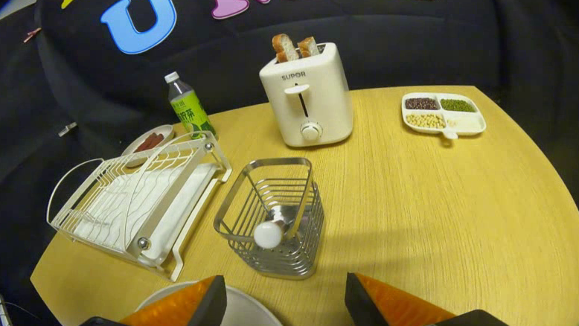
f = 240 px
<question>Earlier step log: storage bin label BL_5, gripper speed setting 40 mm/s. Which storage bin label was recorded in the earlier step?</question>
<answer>Bin label BL_5</answer>
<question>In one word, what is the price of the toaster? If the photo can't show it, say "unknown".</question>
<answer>Unknown</answer>
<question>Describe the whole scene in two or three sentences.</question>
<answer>A light wooden table stands in front of a dark cloth backdrop with colorful letters on it. On the table are a white toaster holding bread, a metal wire basket, a white dish rack, a bottle with a green label, and a divided dish of beans or grains. Part of a round white plate is visible near the gripper at the bottom.</answer>
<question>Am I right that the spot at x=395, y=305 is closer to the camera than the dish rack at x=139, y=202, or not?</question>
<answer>Yes</answer>
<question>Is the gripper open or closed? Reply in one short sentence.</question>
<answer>The gripper is open.</answer>
